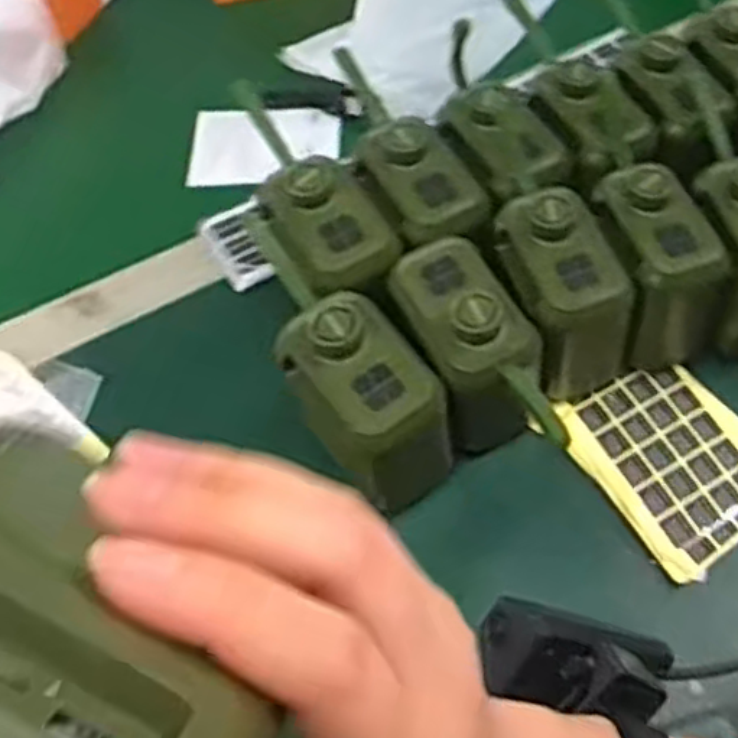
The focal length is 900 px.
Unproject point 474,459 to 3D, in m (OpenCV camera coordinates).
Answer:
(0.061, 0.050, 0.506)

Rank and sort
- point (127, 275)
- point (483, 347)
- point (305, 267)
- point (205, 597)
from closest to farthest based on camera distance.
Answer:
point (205, 597)
point (483, 347)
point (305, 267)
point (127, 275)

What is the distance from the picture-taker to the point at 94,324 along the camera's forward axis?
23.60 inches

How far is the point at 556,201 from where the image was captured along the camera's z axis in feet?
1.513

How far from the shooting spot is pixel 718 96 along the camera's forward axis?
19.97 inches

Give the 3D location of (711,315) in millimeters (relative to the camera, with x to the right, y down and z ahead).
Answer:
(195, -30, 486)

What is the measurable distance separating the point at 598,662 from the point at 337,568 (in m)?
0.157

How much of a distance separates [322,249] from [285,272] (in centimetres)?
2.3

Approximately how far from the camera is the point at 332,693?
0.558 feet

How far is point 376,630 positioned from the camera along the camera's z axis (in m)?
0.182

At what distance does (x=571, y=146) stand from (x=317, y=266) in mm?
164

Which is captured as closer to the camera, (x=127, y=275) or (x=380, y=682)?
(x=380, y=682)

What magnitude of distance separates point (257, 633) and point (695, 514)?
1.188 feet

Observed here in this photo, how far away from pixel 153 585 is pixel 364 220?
0.348 m

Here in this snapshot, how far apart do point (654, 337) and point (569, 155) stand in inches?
4.65

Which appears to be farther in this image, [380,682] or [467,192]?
[467,192]

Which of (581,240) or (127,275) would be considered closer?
(581,240)

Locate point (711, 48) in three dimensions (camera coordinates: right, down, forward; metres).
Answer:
(0.219, -0.206, 0.535)

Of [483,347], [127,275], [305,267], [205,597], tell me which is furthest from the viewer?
[127,275]

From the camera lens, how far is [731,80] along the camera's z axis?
52.3cm

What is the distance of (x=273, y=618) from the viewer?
16.9 centimetres

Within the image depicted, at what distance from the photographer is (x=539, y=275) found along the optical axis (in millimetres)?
458

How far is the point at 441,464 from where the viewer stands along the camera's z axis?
49.6cm
